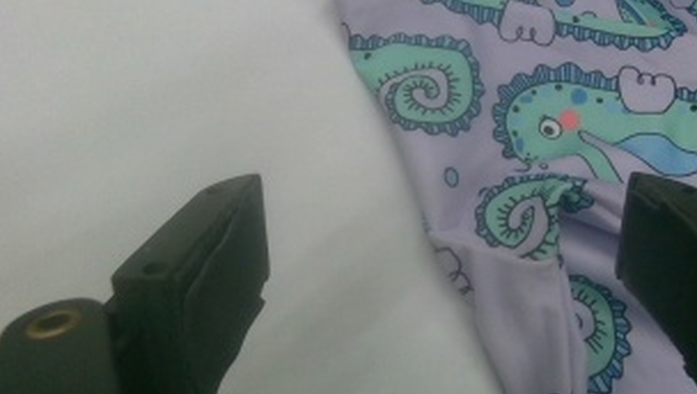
1. From the camera's point of view, which is nearer: pixel (592, 186) or pixel (310, 53)? Reply in plain English.
pixel (592, 186)
2. i need the depth for pixel (138, 163)
Reply in plain English.
Approximately 16.1 centimetres.
3. Estimate depth: pixel (500, 24). Reply in plain English.
Depth: 19.1 centimetres.
